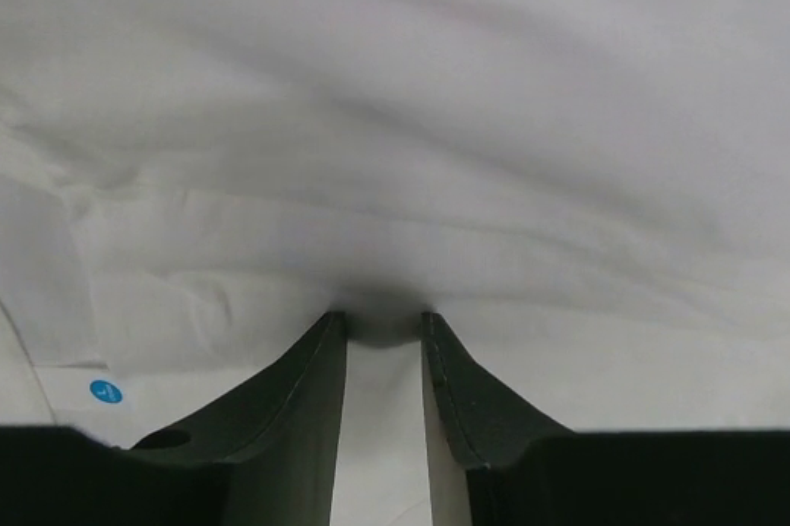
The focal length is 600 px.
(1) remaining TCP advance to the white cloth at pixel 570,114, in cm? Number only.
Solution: 2.1
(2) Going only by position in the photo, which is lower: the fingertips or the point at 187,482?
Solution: the point at 187,482
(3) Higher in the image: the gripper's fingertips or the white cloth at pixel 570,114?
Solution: the white cloth at pixel 570,114
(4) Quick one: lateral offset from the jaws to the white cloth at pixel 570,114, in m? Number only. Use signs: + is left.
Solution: -0.041
